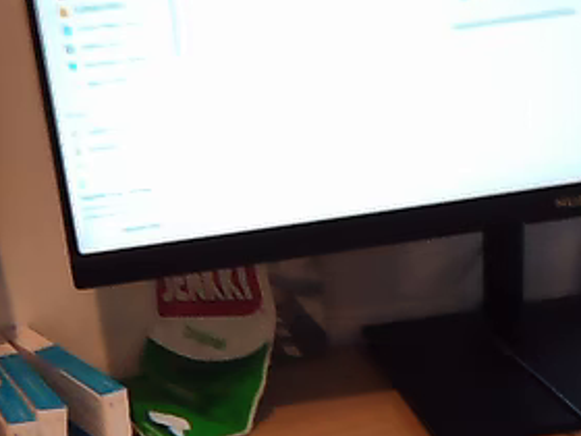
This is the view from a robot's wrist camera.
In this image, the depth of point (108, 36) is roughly 472 millimeters.
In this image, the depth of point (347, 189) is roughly 502 millimeters.
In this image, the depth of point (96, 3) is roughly 468 millimeters.
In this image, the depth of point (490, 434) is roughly 502 millimeters.
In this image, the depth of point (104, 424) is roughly 482 millimeters.
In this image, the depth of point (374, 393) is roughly 577 millimeters.
